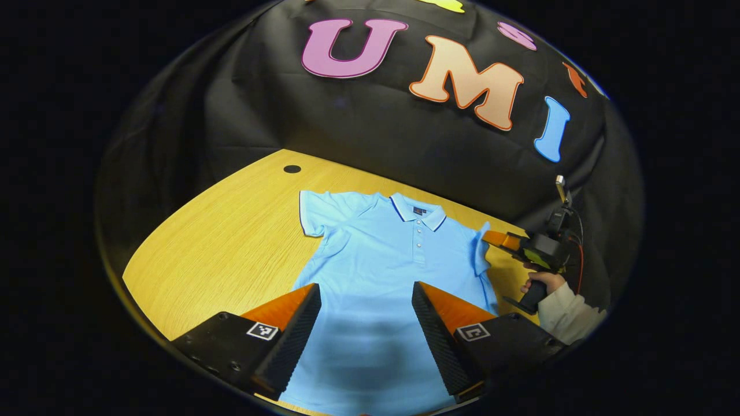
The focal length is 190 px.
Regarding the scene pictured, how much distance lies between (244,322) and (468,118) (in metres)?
0.618

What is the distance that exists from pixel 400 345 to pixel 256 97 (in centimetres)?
83.8

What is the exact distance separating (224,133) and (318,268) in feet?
2.215

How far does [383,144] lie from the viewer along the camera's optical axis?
533 mm

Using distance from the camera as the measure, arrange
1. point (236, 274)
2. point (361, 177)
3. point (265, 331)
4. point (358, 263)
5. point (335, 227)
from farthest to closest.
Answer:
1. point (361, 177)
2. point (335, 227)
3. point (358, 263)
4. point (236, 274)
5. point (265, 331)

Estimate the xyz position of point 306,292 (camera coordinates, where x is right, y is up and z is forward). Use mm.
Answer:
(-47, -67, 120)

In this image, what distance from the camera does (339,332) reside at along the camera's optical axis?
0.651ft

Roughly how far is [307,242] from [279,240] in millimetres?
52

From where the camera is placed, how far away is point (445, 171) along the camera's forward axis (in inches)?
21.51

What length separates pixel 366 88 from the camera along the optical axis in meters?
0.417

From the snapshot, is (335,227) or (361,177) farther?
(361,177)

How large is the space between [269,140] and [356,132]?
332 mm

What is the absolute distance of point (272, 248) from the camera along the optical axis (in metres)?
0.279

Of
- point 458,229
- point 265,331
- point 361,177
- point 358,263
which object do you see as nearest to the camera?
point 265,331

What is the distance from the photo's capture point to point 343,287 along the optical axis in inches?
10.23

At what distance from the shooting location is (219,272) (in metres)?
0.204

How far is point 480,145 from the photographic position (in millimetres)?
455

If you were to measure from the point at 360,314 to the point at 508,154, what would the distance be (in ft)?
2.069

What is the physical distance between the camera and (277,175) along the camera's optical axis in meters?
0.458

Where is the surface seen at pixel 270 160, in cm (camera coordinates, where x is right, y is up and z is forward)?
(-32.1, 19.2, 51.3)

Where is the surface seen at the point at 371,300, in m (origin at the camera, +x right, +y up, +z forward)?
(0.002, -0.149, 0.250)

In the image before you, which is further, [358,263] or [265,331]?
[358,263]

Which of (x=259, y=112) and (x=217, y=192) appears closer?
(x=217, y=192)
